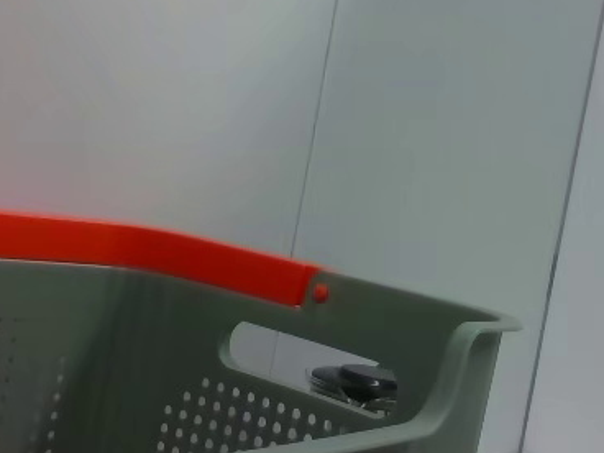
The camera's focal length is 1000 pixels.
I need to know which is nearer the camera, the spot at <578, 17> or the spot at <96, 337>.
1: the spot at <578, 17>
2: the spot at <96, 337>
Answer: 2
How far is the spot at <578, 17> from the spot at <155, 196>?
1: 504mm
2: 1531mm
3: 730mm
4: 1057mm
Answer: 1
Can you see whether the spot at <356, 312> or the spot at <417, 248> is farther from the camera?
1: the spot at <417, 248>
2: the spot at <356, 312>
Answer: 1
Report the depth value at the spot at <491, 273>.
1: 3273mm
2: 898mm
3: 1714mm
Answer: 2
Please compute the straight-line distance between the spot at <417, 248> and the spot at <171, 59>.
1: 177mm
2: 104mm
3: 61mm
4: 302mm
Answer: 4
